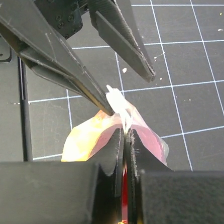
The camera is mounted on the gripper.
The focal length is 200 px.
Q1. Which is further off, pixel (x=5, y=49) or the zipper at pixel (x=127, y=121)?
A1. pixel (x=5, y=49)

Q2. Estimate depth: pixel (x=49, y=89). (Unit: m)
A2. 0.385 meters

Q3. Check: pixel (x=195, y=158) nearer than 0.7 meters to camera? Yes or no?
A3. yes

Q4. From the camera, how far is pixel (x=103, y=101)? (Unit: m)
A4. 0.144 meters

